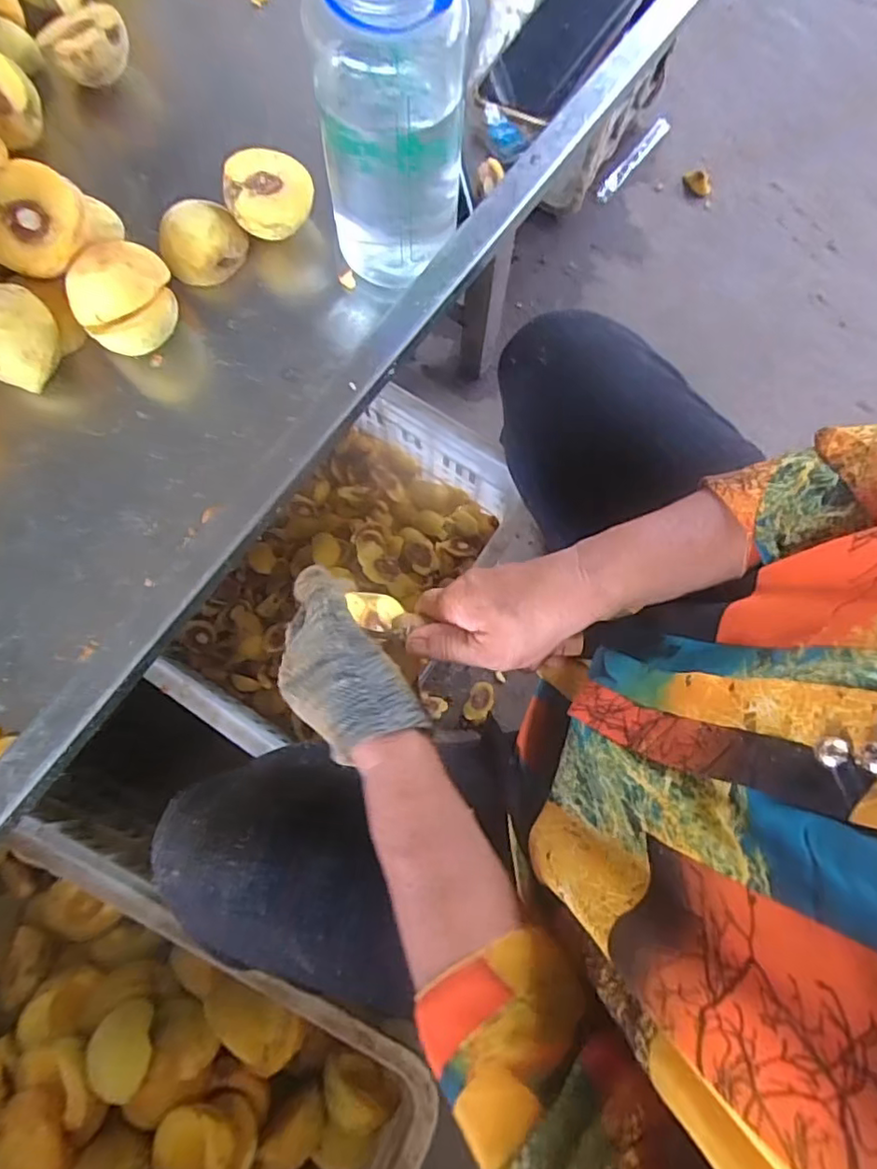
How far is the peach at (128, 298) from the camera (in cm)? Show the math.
Opposite edges: (124, 239), (124, 356)
Physical size ~ 8.5 cm
Size in the image = 356 - 239 = 117 px
Focal length ~ 600 px
Distance from the camera = focal length * physical size / size in the image = 600 * 8.5 / 117 = 43.6 cm
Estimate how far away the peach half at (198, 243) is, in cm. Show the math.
Opposite edges: (158, 243), (249, 243)
Physical size ~ 7.0 cm
Size in the image = 249 - 158 = 91 px
Distance from the camera = focal length * physical size / size in the image = 600 * 7.0 / 91 = 46.2 cm
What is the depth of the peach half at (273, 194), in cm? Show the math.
Opposite edges: (267, 148), (267, 241)
Physical size ~ 7.3 cm
Size in the image = 241 - 148 = 93 px
Distance from the camera = focal length * physical size / size in the image = 600 * 7.3 / 93 = 47.1 cm
